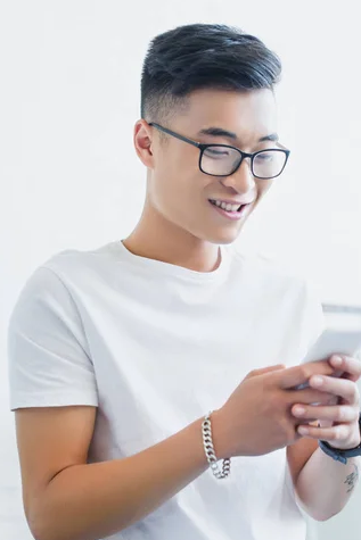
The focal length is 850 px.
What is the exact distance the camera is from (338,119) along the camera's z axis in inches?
109

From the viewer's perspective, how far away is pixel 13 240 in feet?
6.83

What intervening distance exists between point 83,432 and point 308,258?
4.98 ft

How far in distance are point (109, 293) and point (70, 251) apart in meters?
0.10

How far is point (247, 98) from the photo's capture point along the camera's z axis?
4.16 feet

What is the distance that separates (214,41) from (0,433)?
1.09 meters

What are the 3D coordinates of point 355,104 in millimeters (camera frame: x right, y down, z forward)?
(583, -552, 2829)

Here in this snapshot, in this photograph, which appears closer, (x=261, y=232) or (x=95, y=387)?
(x=95, y=387)

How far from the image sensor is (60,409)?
1.17m

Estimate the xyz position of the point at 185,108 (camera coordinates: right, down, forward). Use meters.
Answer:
(0.01, -0.24, 1.29)

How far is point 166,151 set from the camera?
4.28ft

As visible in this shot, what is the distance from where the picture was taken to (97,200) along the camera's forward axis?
2.23 m

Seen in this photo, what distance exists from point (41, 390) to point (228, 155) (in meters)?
0.43

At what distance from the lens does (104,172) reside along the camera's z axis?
2263 mm

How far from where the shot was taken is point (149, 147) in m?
1.37

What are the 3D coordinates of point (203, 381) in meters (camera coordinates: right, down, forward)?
(0.03, 0.17, 1.25)

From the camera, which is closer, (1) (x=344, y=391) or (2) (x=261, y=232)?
(1) (x=344, y=391)

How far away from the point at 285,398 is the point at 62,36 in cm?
156

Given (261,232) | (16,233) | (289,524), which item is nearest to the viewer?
(289,524)

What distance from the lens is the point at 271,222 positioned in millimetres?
2549

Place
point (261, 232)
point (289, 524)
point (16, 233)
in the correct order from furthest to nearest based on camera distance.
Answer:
point (261, 232)
point (16, 233)
point (289, 524)

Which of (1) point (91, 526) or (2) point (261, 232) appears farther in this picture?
(2) point (261, 232)

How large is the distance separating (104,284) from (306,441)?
0.40 metres
